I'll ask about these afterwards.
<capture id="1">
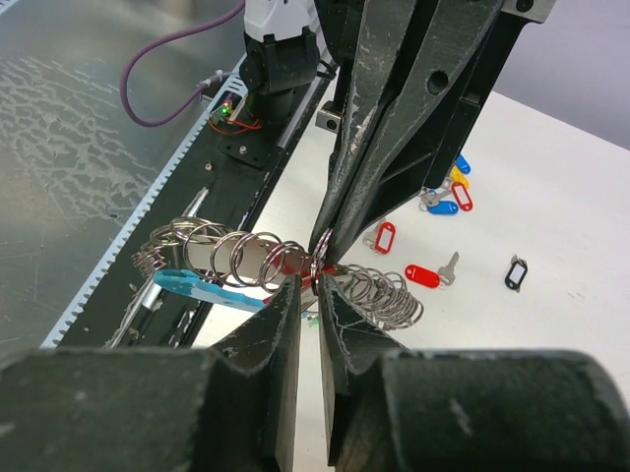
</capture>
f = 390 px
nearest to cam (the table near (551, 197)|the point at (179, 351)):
The point at (179, 351).
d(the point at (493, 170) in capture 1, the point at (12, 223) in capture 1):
66.5 centimetres.
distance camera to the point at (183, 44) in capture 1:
60.0 centimetres.
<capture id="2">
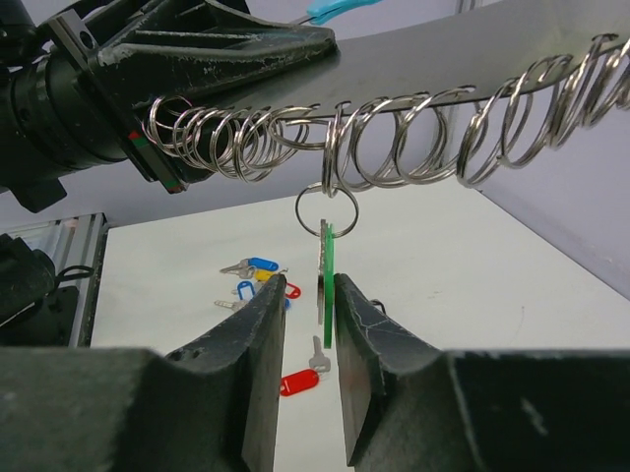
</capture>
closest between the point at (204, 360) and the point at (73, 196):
The point at (204, 360).
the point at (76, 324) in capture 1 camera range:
41.1 centimetres.
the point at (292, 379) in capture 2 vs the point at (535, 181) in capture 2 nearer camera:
The point at (292, 379) in capture 2.
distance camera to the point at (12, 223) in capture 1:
44.3 centimetres.
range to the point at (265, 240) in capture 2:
64.5 centimetres.
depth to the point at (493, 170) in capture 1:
61.0 centimetres.
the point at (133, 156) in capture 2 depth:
16.1 centimetres.
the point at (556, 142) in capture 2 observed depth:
8.0 centimetres.
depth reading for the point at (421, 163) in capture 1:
18.9 centimetres.
